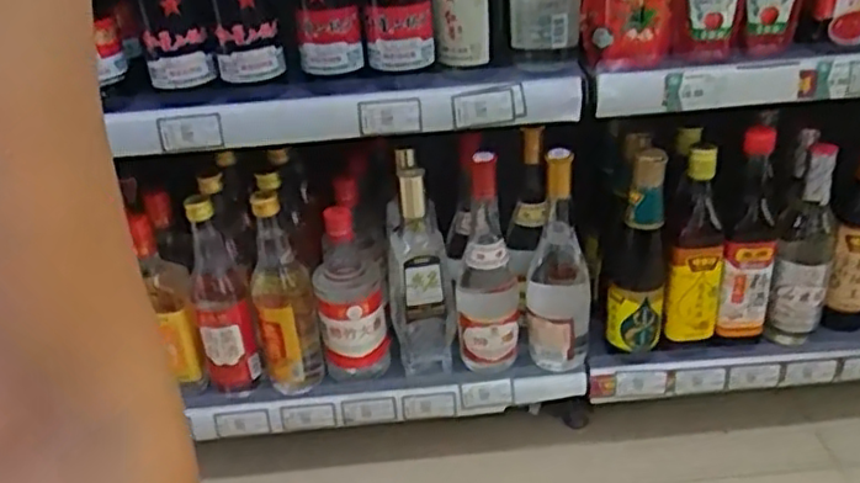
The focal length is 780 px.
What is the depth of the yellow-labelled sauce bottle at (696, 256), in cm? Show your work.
Edge pixels: (699, 144), (691, 341)
True size ≈ 22.1 cm
Size in pixels = √((699 - 691)² + (341 - 144)²) = 197 px
Distance from the camera = focal length · true size / size in pixels = 780 · 22.1 / 197 = 87.5 cm
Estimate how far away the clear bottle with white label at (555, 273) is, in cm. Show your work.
Edge pixels: (559, 147), (558, 371)
True size ≈ 25.0 cm
Size in pixels = √((559 - 558)² + (371 - 147)²) = 224 px
Distance from the camera = focal length · true size / size in pixels = 780 · 25.0 / 224 = 87.1 cm
